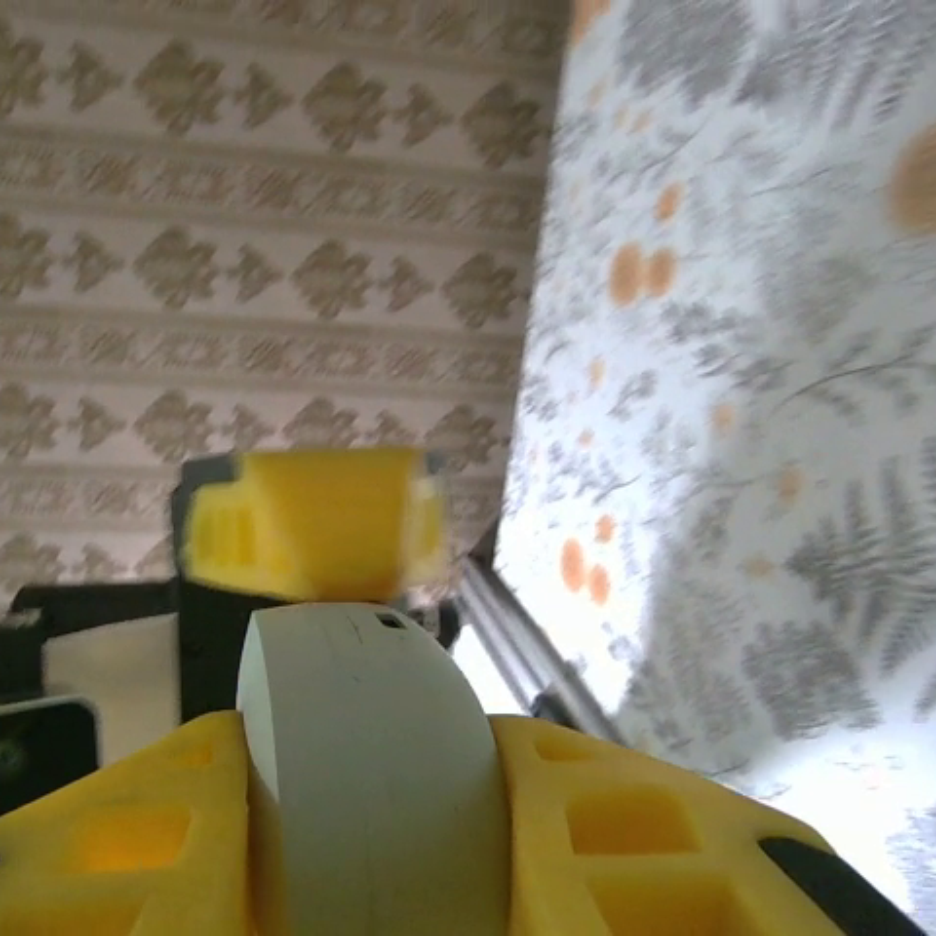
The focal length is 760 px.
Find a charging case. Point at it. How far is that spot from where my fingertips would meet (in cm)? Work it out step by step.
Where the fingertips would meet: at (376, 757), depth ~ 9.3 cm
Charging case: at (357, 712), depth ~ 8.0 cm
Ahead = object depth - fingertip depth = 8.0 - 9.3 = -1.3 cm
Right of the fingertips ~ -0.2 cm
Down from the fingertips ~ -1.0 cm
Straight-line distance = sqrt(ahead**2 + right**2 + down**2) = sqrt((-1.3)**2 + (-0.2)**2 + (-1.0)**2) = 1.7 cm
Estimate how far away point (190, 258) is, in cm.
65.1
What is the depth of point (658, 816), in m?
0.070
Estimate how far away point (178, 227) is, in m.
0.642
